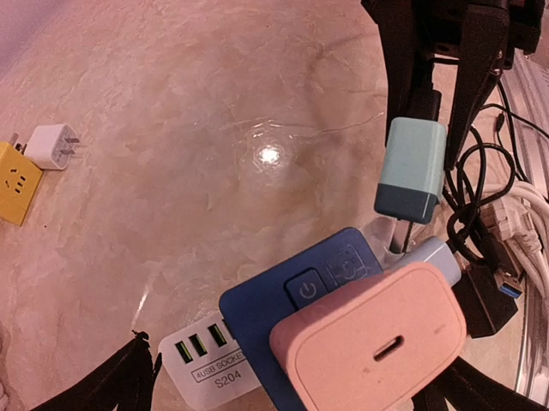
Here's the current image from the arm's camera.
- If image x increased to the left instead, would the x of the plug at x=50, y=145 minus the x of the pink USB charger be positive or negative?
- positive
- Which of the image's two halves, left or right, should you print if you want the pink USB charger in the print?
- right
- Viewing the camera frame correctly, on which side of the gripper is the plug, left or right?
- left
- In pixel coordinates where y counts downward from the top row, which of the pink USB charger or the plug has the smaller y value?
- the plug
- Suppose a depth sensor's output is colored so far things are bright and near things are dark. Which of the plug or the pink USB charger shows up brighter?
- the plug
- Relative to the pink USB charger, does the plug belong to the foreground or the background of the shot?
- the background
